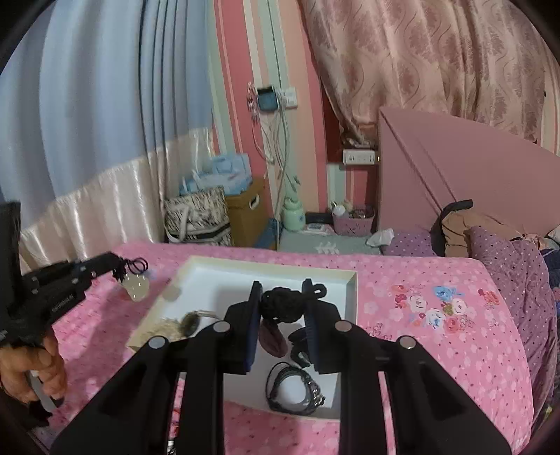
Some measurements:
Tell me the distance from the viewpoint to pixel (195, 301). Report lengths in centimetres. 35.8
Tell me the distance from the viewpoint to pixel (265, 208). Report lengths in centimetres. 109.0
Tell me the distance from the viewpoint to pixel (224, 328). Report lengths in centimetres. 7.5
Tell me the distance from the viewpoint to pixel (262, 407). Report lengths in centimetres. 19.9
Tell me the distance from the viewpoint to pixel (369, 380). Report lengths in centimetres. 4.9
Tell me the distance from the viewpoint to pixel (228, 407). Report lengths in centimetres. 19.9
